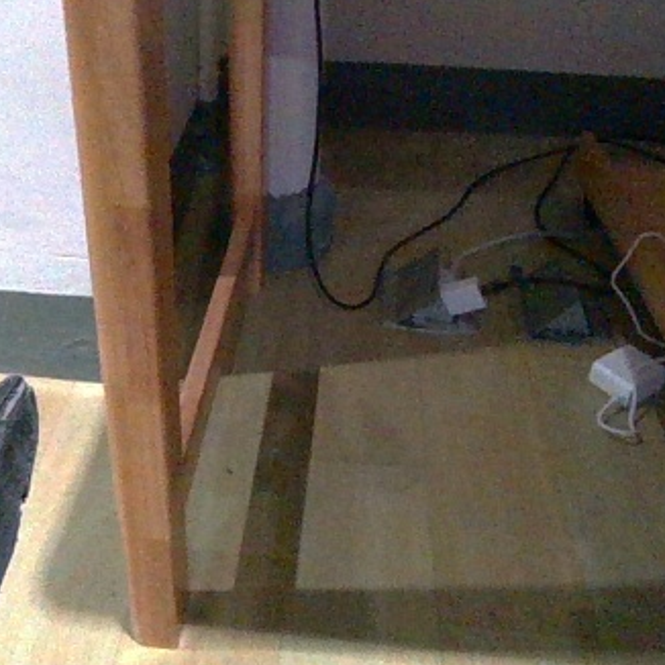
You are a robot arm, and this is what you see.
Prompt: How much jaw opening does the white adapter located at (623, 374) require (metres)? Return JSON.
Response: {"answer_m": 0.065}

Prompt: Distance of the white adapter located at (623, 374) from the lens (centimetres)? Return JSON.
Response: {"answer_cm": 90.5}

